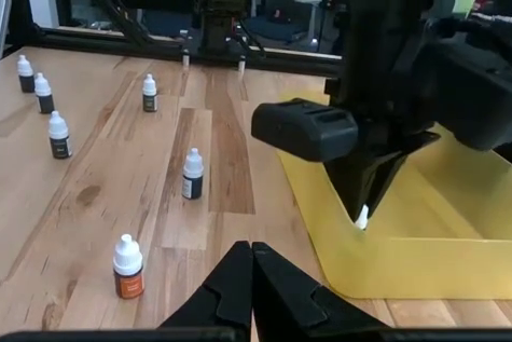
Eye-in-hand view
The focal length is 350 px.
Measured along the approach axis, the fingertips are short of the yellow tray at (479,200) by 0.218m.
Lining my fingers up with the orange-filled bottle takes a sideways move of 0.066m left.
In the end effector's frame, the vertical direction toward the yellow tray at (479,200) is down.
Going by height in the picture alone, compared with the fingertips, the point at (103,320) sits lower.
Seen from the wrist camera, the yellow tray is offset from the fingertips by 0.248m right.
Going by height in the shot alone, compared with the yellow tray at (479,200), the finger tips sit lower.
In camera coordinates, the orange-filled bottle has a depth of 0.222m.
